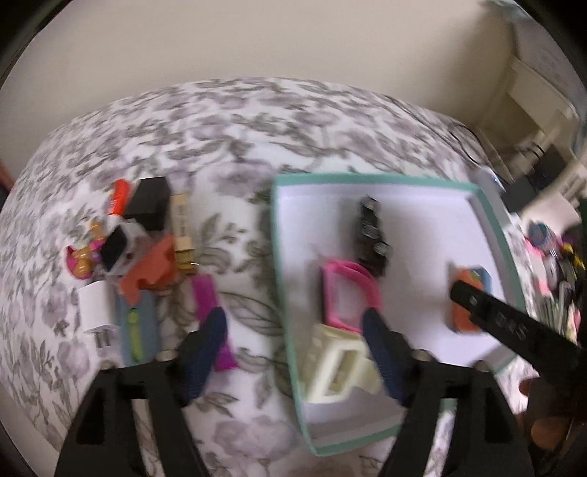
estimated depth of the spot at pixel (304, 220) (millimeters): 212
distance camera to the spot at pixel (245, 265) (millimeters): 193
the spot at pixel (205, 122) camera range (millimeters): 274
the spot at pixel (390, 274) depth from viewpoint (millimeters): 196
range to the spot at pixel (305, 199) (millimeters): 222
